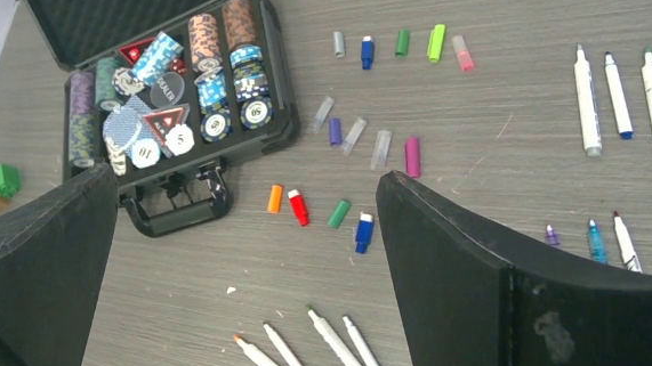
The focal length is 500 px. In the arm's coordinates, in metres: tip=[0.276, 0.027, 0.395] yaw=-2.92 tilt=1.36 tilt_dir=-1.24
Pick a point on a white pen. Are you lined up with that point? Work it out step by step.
White pen: at (370, 360)
Spot straight below the gripper: (430, 302)
Gap right in the image ≈ -0.061 m
Gap up in the image ≈ -0.049 m
Image right, in the arm's axes = (cos(yaw), sin(yaw)) = (cos(-2.92), sin(-2.92)) = (-0.976, -0.220)
Image up, in the arm's axes = (-sin(yaw), cos(yaw)) = (0.220, -0.976)
Move = gap right × image right + gap up × image up = -0.061 × (-0.976, -0.220) + (-0.049) × (0.220, -0.976) = (0.049, 0.061) m
Target = tip + move = (0.276, 0.027) + (0.049, 0.061) = (0.325, 0.088) m
Distance to move = √(0.049² + 0.061²) = 0.078 m
Lined up (within 0.02 m)? 0.078 ≥ 0.02, so no
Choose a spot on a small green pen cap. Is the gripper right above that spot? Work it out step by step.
Small green pen cap: at (344, 205)
Spot straight below the gripper: (430, 302)
Gap right in the image ≈ -0.073 m
Gap up in the image ≈ 0.100 m
Image right, in the arm's axes = (cos(yaw), sin(yaw)) = (cos(-2.92), sin(-2.92)) = (-0.976, -0.220)
Image up, in the arm's axes = (-sin(yaw), cos(yaw)) = (0.220, -0.976)
Move = gap right × image right + gap up × image up = -0.073 × (-0.976, -0.220) + 0.100 × (0.220, -0.976) = (0.093, -0.082) m
Target = tip + move = (0.276, 0.027) + (0.093, -0.082) = (0.369, -0.055) m
Distance to move = √(0.093² + (-0.082)²) = 0.124 m
Lined up (within 0.02 m)? 0.124 ≥ 0.02, so no
